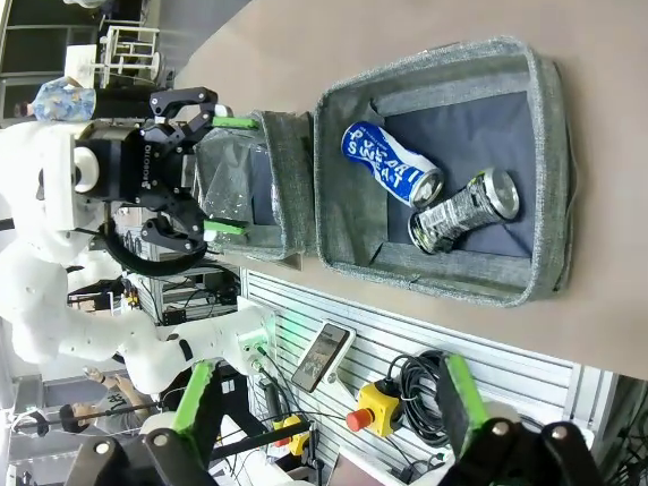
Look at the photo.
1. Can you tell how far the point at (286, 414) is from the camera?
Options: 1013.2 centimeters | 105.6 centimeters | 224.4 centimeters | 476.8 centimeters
105.6 centimeters
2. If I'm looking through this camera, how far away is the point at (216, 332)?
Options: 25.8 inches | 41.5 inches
41.5 inches
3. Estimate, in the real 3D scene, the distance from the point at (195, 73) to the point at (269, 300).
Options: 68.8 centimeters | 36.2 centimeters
68.8 centimeters
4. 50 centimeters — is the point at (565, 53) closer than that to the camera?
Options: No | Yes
Yes
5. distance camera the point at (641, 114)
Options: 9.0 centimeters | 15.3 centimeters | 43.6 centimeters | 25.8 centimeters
25.8 centimeters
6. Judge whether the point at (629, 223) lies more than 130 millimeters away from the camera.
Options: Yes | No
Yes
